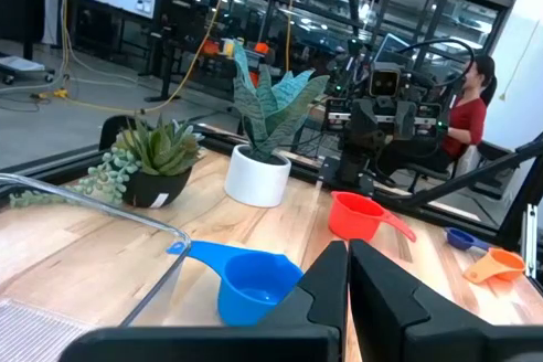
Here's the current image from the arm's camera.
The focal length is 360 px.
Query: If the red measuring cup at (358,215) were slid right in the camera's view with the gripper held still, would the two get closer?
Result: no
Query: What sign is the red measuring cup at (358,215)'s horizontal offset from centre if leftward counts as positive, negative or positive?
Result: negative
Query: Would a small rightward step of the gripper, as seen by the wrist camera, shrink its side-to-side gap to the blue cup at (259,276)?
Result: no
Query: Turn the image a quarter turn anticlockwise: which of the red measuring cup at (358,215) or the blue cup at (259,276) is then nearer the right-hand edge?
Result: the blue cup
Query: Would the blue cup at (259,276) need a longer hook than the red measuring cup at (358,215) to pull it in to the camera?
Result: no
